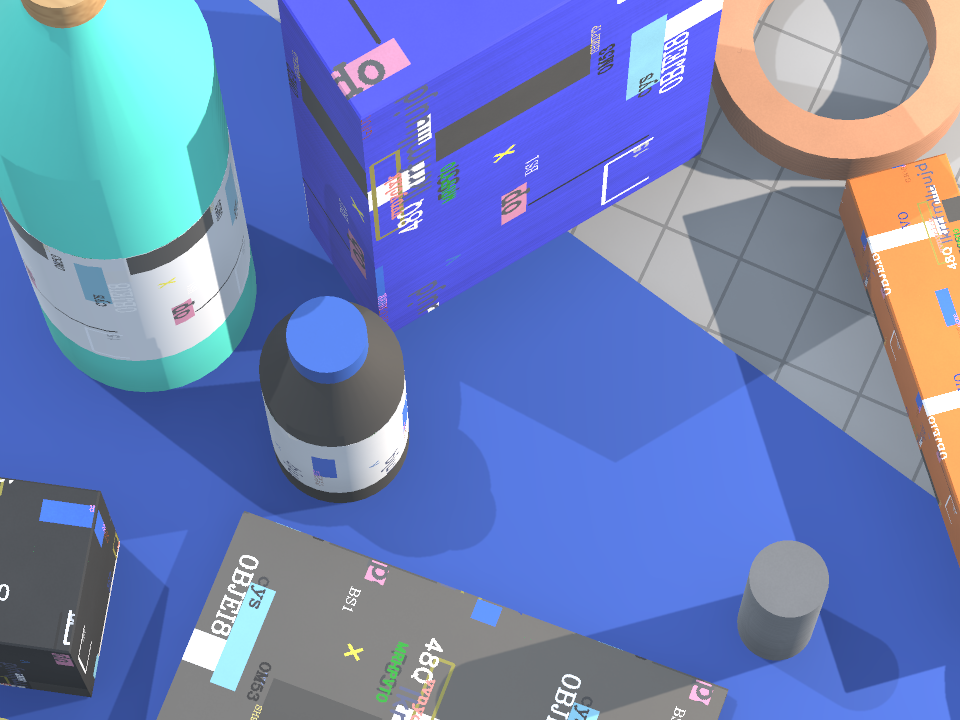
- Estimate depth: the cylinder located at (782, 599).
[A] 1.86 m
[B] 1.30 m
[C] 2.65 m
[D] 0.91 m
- B
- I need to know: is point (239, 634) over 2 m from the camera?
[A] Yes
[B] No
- B
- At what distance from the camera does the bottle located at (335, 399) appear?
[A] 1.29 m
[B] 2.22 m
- A
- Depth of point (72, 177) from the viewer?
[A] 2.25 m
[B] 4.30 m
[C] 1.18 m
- C
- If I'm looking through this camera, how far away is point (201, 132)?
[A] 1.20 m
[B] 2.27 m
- A
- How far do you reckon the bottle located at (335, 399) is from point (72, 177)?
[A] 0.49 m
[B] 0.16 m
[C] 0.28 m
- B
